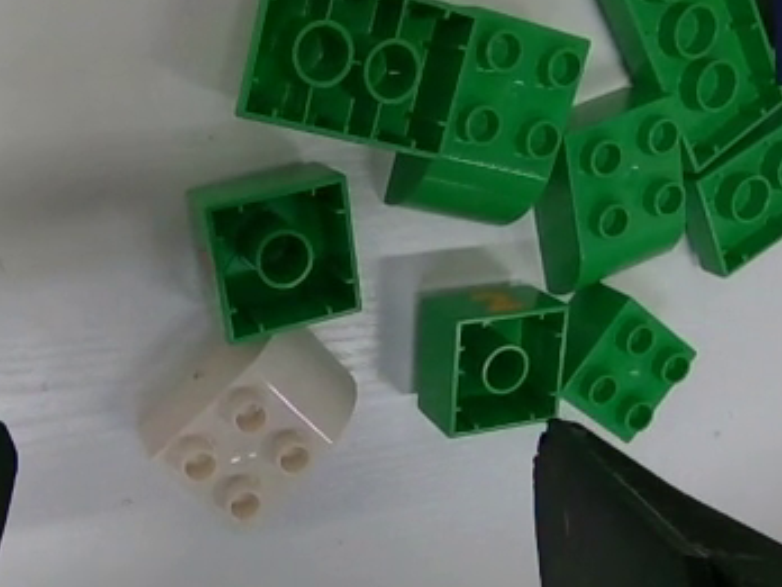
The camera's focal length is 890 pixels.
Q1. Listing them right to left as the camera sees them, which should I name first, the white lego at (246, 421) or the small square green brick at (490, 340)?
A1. the small square green brick

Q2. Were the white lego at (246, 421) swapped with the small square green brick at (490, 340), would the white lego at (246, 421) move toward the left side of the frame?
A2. no

